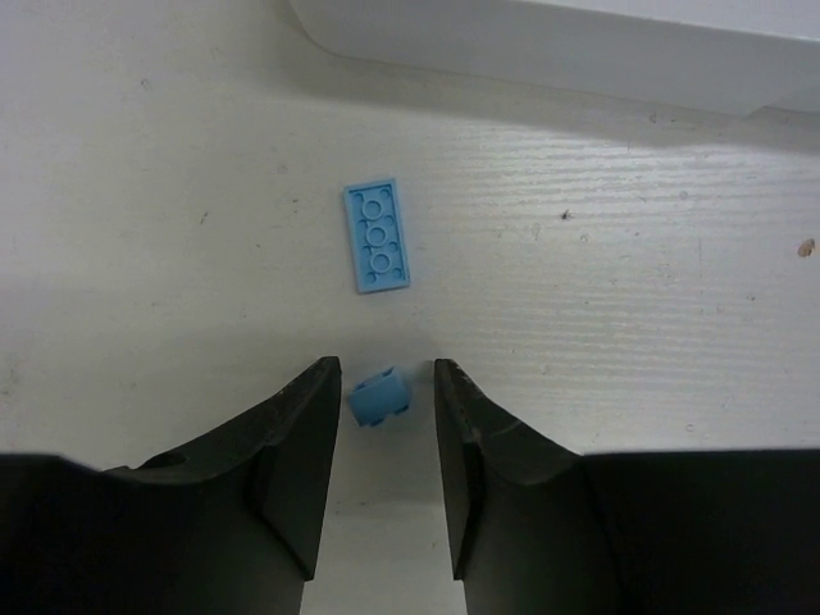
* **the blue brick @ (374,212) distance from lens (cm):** 14.8
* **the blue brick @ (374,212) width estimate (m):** 0.015
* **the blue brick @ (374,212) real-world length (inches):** 1.2
